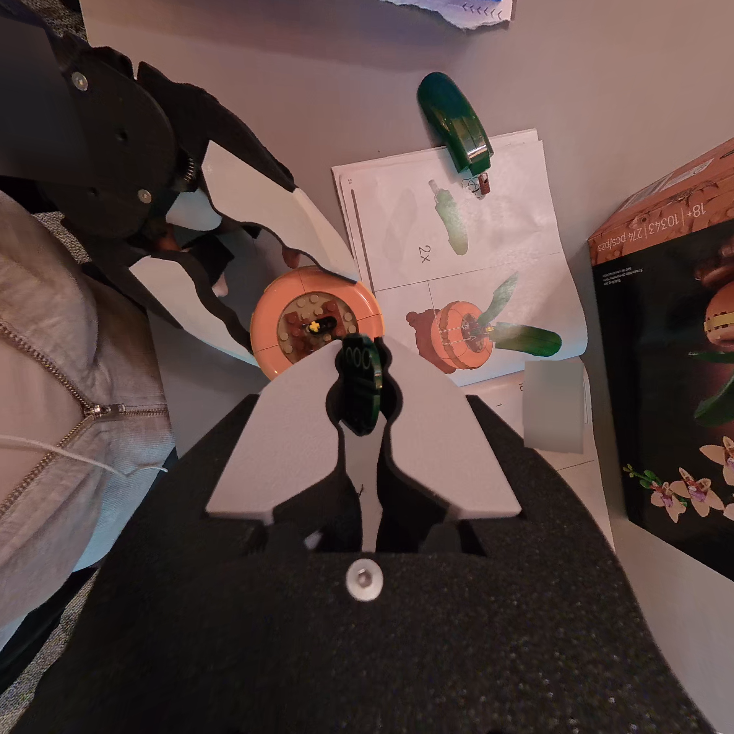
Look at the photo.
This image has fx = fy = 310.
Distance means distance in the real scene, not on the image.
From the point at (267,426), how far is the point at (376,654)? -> Around 5.5cm, point to point.
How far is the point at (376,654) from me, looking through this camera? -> That's 4.2cm.
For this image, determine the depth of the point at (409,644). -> About 4.3cm.
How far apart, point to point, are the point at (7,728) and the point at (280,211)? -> I'd say 170.9cm.
